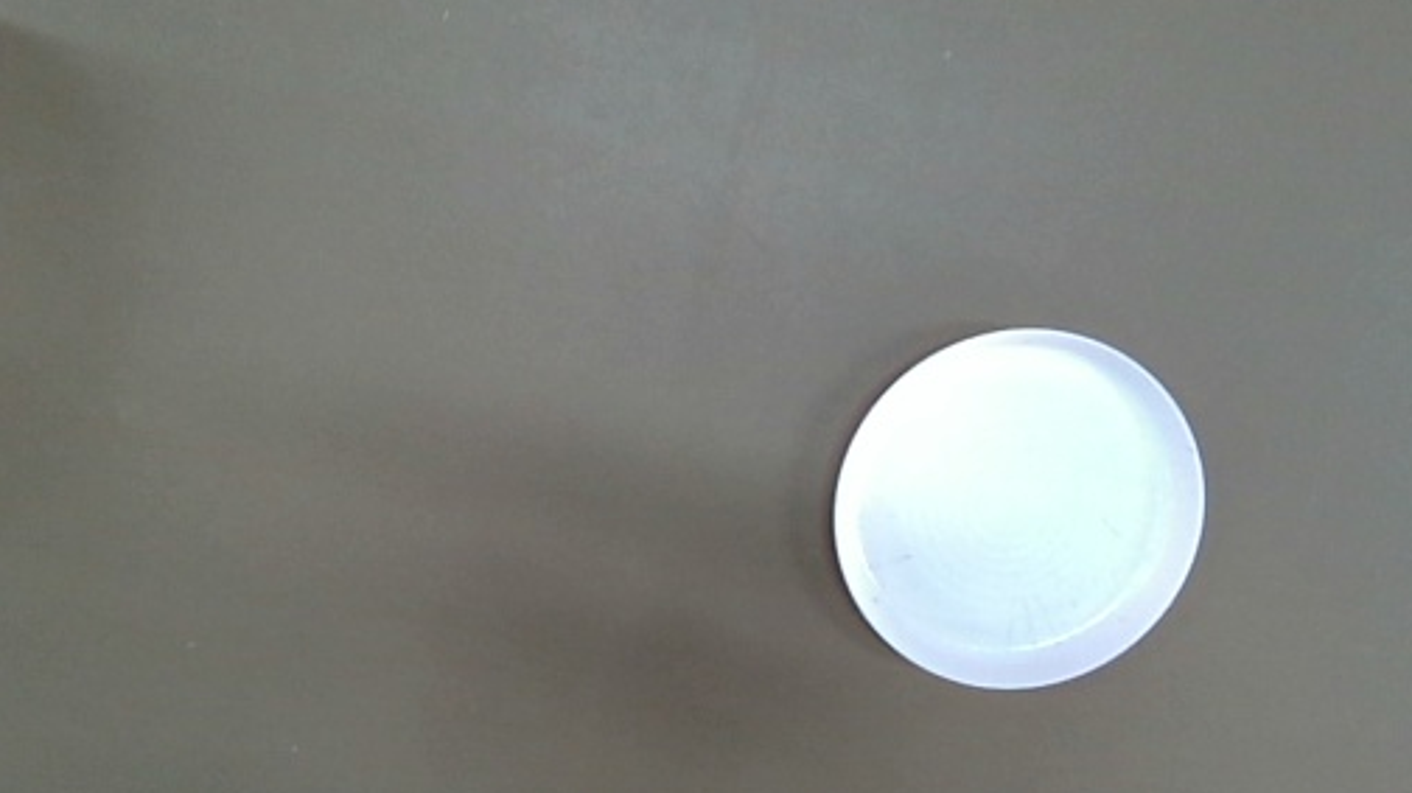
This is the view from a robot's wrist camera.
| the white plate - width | 18.7 centimetres |
